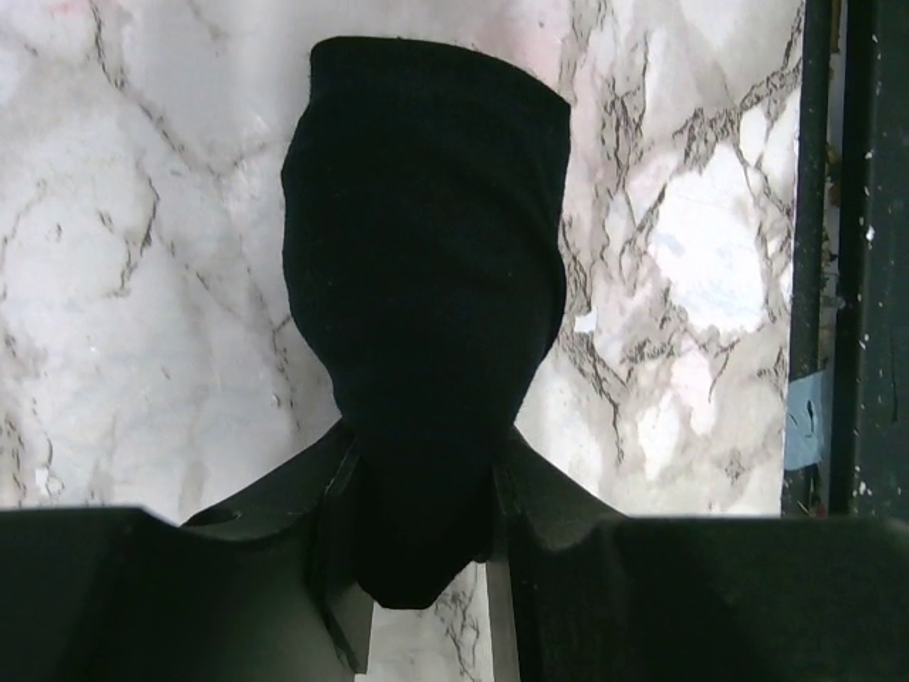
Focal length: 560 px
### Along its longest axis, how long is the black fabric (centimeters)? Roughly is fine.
about 10 centimetres

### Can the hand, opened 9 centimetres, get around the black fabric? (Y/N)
Y

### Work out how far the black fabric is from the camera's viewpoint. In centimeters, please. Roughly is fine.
about 10 centimetres

